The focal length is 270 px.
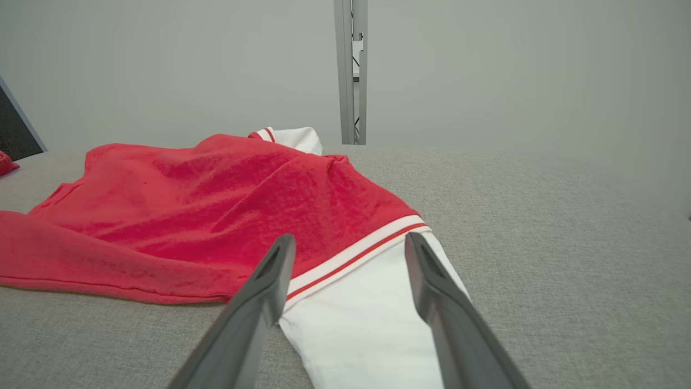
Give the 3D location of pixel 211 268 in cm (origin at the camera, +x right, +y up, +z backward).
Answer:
(-9.4, -5.1, -18.6)

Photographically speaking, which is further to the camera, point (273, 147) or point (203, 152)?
point (203, 152)

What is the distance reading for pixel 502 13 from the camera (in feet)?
1.897

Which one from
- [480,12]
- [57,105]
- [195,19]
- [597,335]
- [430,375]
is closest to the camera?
[430,375]

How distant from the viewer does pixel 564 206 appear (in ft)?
0.922

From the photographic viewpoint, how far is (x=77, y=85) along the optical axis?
74.7 centimetres

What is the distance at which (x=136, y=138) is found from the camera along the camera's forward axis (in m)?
0.813

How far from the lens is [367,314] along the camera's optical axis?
0.166 m

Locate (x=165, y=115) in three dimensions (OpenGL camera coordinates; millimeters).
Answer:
(-505, 221, -770)

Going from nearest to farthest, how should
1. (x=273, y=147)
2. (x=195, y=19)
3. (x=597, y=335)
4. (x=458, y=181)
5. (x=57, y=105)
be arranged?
(x=597, y=335)
(x=273, y=147)
(x=458, y=181)
(x=195, y=19)
(x=57, y=105)

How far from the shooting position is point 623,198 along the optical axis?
0.299 meters

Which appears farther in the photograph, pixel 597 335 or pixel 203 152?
pixel 203 152

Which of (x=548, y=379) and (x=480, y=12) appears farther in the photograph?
(x=480, y=12)

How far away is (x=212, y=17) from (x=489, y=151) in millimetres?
661

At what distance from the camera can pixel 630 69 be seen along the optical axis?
0.585 metres

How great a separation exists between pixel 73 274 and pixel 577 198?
47.9 centimetres

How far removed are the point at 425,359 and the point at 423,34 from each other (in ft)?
2.167

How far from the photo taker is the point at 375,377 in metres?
0.137

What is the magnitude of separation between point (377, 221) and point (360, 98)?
0.562 metres

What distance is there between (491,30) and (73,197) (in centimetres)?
77.1

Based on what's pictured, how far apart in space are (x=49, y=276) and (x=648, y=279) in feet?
1.530

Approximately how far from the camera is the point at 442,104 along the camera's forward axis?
27.02 inches

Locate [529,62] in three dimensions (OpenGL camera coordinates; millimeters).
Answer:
(408, 293, -614)
